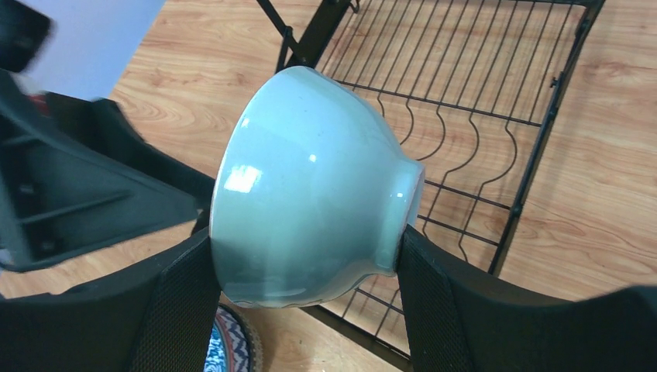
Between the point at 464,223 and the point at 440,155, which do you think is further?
the point at 440,155

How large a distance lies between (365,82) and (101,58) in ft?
1.789

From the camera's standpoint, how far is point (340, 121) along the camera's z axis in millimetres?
125

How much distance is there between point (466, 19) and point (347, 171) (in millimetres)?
393

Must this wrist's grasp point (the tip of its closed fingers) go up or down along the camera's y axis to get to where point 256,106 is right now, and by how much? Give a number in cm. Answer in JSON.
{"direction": "up", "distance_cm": 4.7}

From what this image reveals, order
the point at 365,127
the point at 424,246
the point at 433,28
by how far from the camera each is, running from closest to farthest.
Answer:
the point at 424,246
the point at 365,127
the point at 433,28

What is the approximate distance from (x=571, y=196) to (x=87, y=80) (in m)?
0.790

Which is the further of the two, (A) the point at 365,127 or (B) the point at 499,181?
(B) the point at 499,181

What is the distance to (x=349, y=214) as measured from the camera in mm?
121

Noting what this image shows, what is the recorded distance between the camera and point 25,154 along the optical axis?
0.536 feet

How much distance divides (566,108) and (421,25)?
0.659 feet

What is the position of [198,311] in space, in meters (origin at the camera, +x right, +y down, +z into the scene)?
(-0.042, 0.042, 0.110)

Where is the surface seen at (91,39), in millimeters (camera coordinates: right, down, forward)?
(-444, -274, 624)

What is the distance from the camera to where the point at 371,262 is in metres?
0.134

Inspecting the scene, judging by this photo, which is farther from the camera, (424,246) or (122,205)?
(122,205)

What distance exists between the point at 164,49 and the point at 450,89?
52.0 centimetres

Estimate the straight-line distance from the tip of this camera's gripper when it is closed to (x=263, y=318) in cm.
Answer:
27.0

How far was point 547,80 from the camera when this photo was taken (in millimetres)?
353

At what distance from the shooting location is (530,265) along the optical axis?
0.305m

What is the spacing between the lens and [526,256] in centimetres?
30.8

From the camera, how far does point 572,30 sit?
0.361m

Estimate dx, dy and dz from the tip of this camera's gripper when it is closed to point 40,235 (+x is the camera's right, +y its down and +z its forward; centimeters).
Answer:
(-13.4, 0.6, 1.3)

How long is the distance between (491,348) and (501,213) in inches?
11.75

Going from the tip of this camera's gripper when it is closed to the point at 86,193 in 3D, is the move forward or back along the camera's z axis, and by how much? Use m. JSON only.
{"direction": "forward", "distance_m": 0.020}

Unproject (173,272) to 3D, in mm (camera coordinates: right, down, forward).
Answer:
(-42, 24, 92)

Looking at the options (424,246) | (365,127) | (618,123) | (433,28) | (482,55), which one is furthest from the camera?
(433,28)

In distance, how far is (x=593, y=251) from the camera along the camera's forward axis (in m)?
0.291
